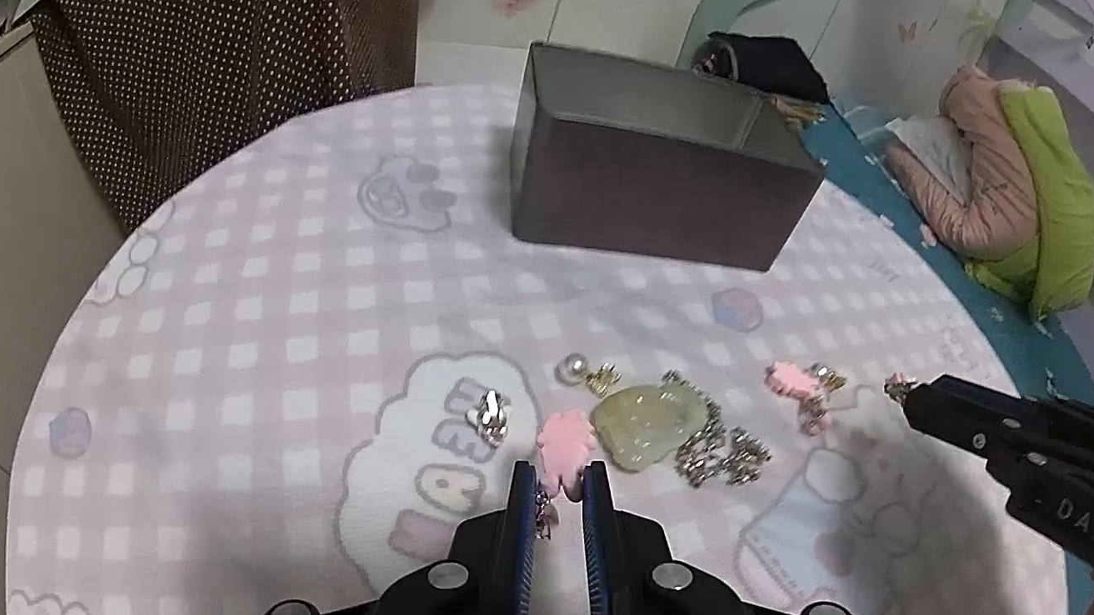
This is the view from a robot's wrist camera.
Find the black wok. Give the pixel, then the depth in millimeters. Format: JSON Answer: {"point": null, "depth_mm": null}
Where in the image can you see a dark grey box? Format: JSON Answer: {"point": [661, 192]}
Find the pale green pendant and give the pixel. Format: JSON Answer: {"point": [645, 425]}
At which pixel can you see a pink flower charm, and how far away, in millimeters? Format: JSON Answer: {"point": [564, 445], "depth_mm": 167}
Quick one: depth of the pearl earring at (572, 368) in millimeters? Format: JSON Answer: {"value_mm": 196}
